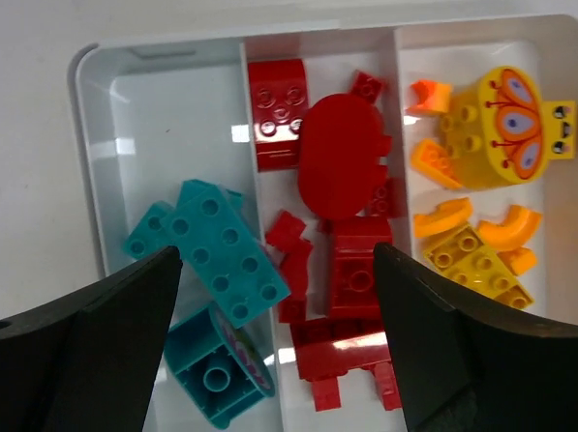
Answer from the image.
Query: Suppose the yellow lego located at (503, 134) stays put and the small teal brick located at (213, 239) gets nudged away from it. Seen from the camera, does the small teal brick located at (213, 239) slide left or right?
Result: Left.
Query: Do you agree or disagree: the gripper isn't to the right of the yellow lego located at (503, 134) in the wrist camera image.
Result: Agree.
